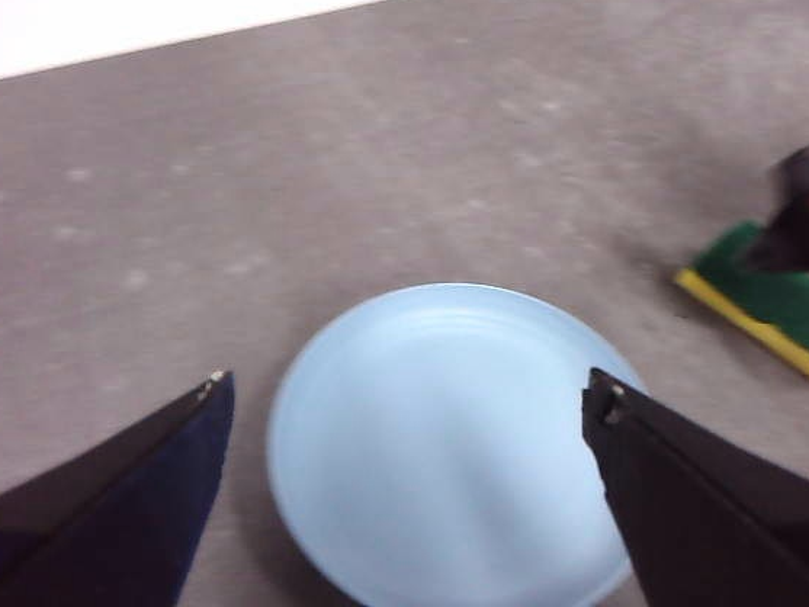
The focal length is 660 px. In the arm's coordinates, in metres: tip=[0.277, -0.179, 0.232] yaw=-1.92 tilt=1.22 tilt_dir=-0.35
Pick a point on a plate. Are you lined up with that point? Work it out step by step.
Plate: at (435, 479)
Spot straight below the gripper: below the image
Error right in the image ≈ 0.012 m
Error up in the image ≈ 0.103 m
Image right, in the arm's axes = (cos(yaw), sin(yaw)) = (cos(-1.92), sin(-1.92)) = (-0.342, -0.940)
Image up, in the arm's axes = (-sin(yaw), cos(yaw)) = (0.940, -0.342)
Move = error right * image right + error up * image up = 0.012 * (-0.342, -0.940) + 0.103 * (0.940, -0.342) = (0.093, -0.047) m
Target = tip + move = (0.277, -0.179) + (0.093, -0.047) = (0.370, -0.226) m
Distance to move = sqrt(0.093^2 + (-0.047)^2) = 0.104 m
Lined up (within 0.02 m)? 0.104 >= 0.02, so no
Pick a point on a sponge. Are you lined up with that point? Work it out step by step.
Sponge: at (802, 317)
Spot straight below the gripper: below the image
Error right in the image ≈ 0.230 m
Error up in the image ≈ 0.188 m
Image right, in the arm's axes = (cos(yaw), sin(yaw)) = (cos(-1.92), sin(-1.92)) = (-0.342, -0.940)
Image up, in the arm's axes = (-sin(yaw), cos(yaw)) = (0.940, -0.342)
Move = error right * image right + error up * image up = 0.230 * (-0.342, -0.940) + 0.188 * (0.940, -0.342) = (0.098, -0.280) m
Target = tip + move = (0.277, -0.179) + (0.098, -0.280) = (0.375, -0.459) m
Distance to move = sqrt(0.098^2 + (-0.280)^2) = 0.297 m
Lined up (within 0.02 m)? 0.297 >= 0.02, so no
